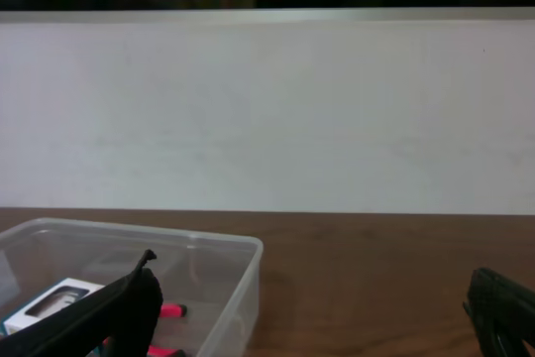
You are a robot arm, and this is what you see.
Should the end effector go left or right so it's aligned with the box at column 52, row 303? left
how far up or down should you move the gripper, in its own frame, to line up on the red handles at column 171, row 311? 235 millimetres down
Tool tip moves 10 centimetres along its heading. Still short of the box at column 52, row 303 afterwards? yes
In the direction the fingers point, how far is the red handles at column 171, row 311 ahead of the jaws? 209 millimetres
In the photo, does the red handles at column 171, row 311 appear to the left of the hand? yes
